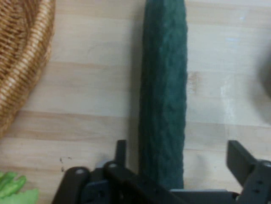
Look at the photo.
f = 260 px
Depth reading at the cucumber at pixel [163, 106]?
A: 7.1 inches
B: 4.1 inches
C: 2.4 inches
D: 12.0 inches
A
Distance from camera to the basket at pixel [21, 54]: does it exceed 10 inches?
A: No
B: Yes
A
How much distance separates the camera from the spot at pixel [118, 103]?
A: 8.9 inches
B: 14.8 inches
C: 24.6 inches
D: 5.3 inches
A
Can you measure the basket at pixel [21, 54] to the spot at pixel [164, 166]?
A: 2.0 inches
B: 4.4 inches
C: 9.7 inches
B
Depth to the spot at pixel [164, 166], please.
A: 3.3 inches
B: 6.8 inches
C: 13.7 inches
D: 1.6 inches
B
